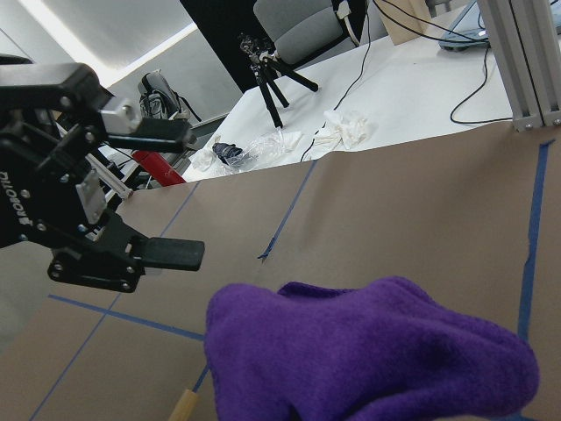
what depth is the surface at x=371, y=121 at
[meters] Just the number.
0.998
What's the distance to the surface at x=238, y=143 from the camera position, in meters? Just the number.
1.376
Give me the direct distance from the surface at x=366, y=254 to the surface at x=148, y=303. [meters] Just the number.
0.477
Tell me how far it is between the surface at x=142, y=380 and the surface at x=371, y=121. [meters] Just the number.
0.748
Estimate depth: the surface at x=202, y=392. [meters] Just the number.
0.571
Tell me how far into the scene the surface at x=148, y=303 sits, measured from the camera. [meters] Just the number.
0.816
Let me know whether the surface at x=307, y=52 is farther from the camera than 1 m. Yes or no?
Yes.
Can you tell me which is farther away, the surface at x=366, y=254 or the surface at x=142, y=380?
surface at x=142, y=380
